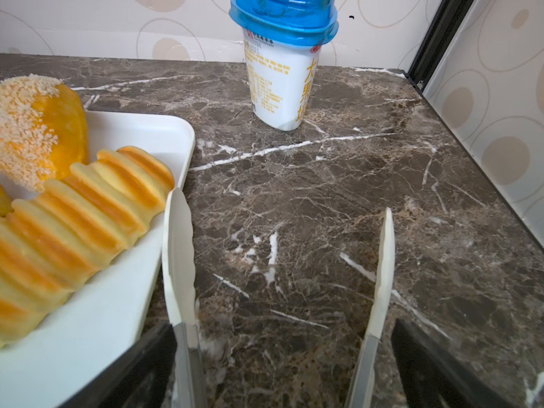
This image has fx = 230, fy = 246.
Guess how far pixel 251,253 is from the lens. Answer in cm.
17.6
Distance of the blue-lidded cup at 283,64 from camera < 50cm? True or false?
True.
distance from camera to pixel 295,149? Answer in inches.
9.6
